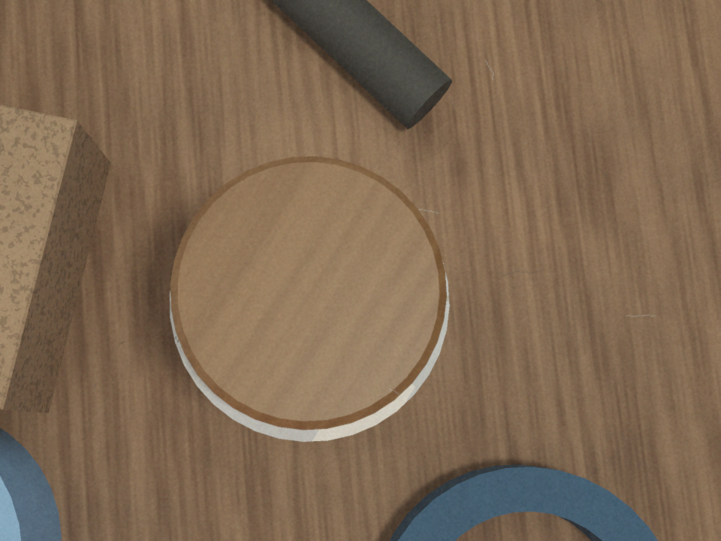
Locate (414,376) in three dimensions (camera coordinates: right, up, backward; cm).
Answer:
(1.3, -2.5, -23.5)

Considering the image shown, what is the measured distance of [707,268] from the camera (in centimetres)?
38.8

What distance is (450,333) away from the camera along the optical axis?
38.0 cm

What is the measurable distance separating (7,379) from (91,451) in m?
0.062

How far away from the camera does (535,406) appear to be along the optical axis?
1.238 ft

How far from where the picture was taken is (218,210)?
0.780ft

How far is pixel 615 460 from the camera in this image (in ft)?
1.231

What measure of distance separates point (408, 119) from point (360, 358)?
16.1 cm

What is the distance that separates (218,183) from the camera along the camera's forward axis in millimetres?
386

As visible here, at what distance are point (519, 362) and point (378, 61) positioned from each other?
0.405ft

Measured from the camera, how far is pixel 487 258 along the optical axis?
0.386 metres

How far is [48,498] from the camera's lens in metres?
0.358

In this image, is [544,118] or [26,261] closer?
[26,261]

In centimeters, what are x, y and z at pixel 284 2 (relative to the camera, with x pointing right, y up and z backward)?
(-2.9, 10.1, -37.9)

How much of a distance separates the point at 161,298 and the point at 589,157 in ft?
0.569

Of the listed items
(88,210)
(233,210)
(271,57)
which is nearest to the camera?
(233,210)

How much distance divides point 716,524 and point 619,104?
6.44 inches

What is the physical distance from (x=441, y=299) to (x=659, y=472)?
179 mm

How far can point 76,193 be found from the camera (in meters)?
0.348

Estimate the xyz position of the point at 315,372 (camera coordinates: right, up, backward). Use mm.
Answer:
(-10, -23, -233)

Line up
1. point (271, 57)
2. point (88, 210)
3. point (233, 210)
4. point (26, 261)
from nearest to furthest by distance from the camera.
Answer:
point (233, 210)
point (26, 261)
point (88, 210)
point (271, 57)

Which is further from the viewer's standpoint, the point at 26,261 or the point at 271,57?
the point at 271,57

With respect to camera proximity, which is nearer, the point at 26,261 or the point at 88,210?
the point at 26,261
